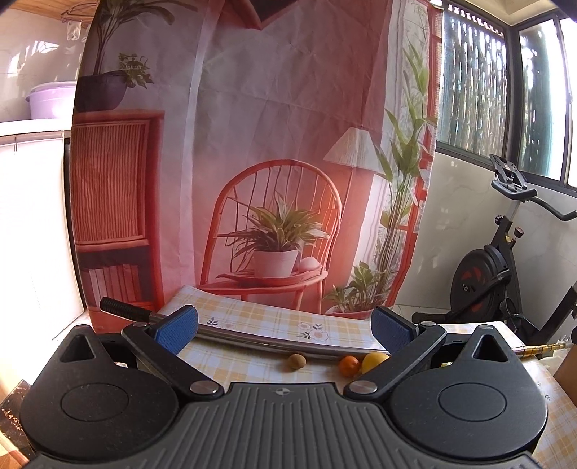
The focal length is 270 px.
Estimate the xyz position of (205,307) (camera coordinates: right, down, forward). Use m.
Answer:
(-0.171, 0.138, 0.562)

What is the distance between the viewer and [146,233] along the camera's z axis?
558 millimetres

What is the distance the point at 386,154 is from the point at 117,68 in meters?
0.82

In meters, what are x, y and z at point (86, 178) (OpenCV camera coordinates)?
(-0.410, -0.139, 0.442)

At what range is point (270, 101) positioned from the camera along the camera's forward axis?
0.59m

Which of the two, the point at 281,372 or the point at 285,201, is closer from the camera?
the point at 281,372

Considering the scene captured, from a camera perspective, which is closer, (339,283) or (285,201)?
(285,201)

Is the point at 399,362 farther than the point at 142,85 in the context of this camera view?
No

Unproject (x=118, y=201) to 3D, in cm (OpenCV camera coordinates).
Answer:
(-35.3, -9.2, 49.7)

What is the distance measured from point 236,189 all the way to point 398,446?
63.3 cm

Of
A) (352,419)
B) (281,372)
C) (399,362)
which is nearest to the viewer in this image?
(352,419)

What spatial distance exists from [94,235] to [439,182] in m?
1.61

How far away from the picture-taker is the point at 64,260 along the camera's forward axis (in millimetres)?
1011

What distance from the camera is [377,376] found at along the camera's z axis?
0.07m

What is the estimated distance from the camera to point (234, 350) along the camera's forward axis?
0.45m

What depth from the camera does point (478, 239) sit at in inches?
55.28

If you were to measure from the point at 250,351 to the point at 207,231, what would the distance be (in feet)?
1.04

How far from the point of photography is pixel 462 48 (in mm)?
1168

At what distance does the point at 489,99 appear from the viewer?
1.27m

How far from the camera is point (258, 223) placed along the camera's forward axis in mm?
695

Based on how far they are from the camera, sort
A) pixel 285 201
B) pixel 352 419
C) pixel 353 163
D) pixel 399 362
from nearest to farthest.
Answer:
pixel 352 419 < pixel 399 362 < pixel 285 201 < pixel 353 163

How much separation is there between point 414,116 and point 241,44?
2.245ft

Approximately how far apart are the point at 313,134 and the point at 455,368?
697 mm
